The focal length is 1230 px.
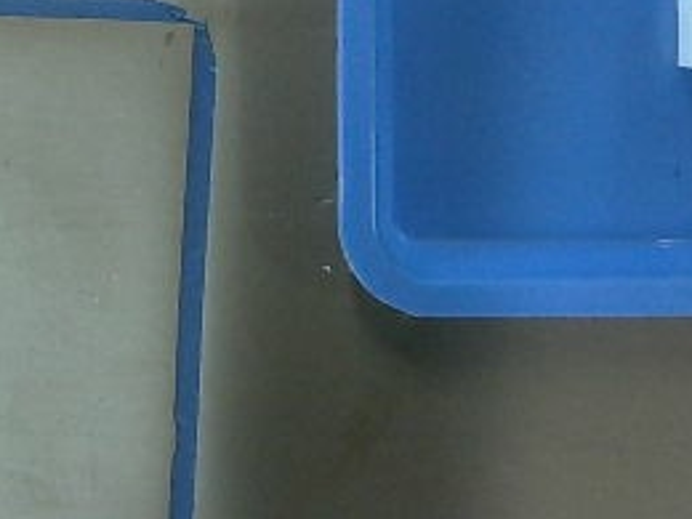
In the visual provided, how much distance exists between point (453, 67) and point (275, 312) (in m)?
0.12

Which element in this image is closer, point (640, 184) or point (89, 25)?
point (89, 25)

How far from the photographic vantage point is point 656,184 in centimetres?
51.6

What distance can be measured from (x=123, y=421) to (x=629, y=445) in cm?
20.8

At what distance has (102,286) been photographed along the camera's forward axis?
1.644ft

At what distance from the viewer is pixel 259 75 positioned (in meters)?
0.49

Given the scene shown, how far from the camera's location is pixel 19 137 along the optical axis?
0.49m

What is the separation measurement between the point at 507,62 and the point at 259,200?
0.372 feet

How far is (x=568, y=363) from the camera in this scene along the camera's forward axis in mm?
527

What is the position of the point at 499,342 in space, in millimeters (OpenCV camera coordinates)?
(61, 33, 522)

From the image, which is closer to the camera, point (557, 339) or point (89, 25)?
point (89, 25)

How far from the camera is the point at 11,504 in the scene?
514mm

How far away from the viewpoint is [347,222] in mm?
475

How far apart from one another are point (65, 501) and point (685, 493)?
256mm

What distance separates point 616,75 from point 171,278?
196 millimetres

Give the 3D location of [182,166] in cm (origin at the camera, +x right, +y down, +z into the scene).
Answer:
(-6.6, -3.7, 49.6)

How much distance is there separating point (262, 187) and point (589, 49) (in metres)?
0.14

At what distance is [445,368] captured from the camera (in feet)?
1.71

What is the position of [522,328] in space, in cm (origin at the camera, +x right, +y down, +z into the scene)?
(7.1, 2.7, 52.2)

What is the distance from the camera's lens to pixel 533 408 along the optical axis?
52.9 centimetres
